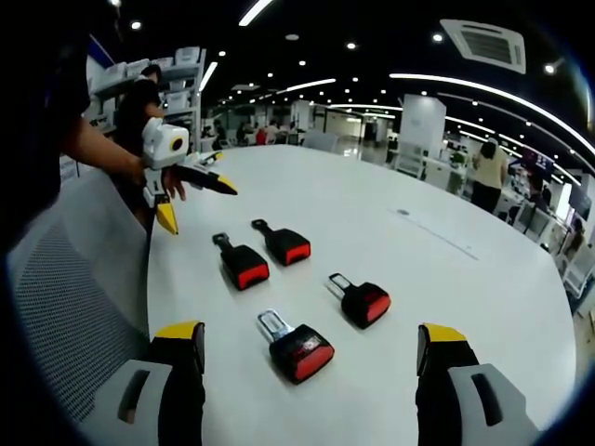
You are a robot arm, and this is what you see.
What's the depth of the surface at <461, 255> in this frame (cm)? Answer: 34.5
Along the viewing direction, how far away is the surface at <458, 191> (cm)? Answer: 247.3
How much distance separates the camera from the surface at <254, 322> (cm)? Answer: 20.9
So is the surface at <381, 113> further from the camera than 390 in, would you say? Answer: No
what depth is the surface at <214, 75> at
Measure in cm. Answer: 395.3
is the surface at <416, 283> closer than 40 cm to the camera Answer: Yes
